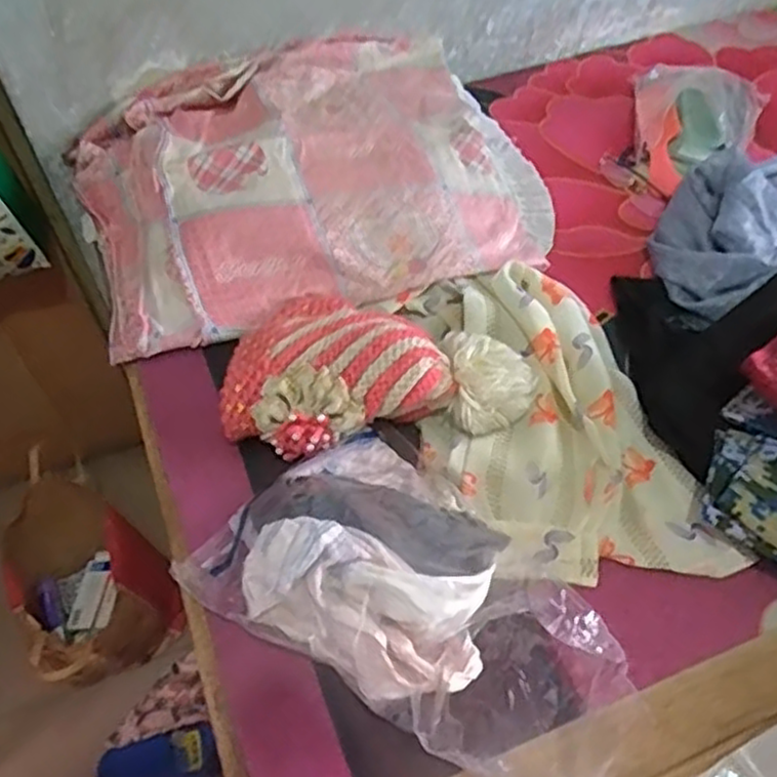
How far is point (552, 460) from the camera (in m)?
0.71
